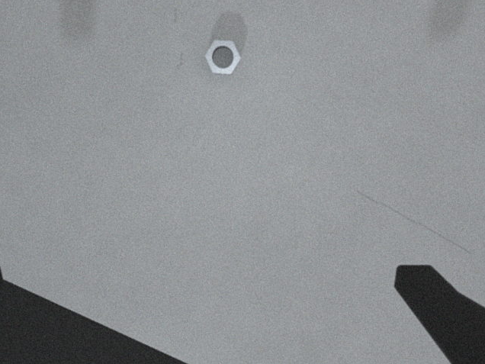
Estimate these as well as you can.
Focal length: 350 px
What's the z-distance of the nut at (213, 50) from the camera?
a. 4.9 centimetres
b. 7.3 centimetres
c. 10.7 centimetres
c
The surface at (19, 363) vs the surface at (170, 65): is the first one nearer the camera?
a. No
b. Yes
a
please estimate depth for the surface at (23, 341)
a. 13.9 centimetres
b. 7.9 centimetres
a
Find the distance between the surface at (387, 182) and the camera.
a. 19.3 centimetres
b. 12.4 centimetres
b
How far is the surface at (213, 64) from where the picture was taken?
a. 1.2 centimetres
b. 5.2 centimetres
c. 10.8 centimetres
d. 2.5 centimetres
c
